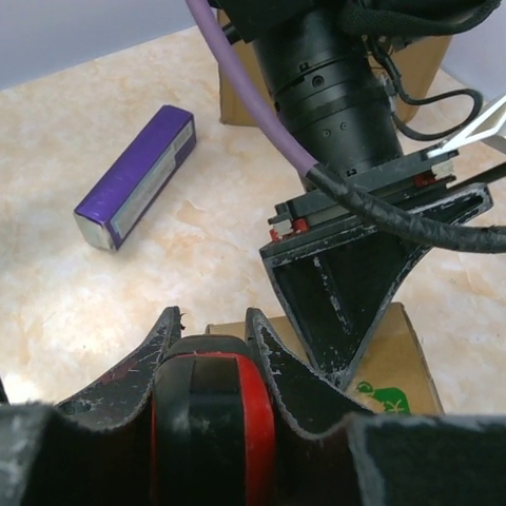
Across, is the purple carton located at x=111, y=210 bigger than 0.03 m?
yes
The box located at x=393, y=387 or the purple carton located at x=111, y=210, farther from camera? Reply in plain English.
In terms of distance to the camera, between the box located at x=393, y=387 and the purple carton located at x=111, y=210 the larger belongs to the purple carton.
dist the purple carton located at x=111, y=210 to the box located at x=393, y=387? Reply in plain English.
The vector from the purple carton located at x=111, y=210 to the box located at x=393, y=387 has a length of 32.3 cm.
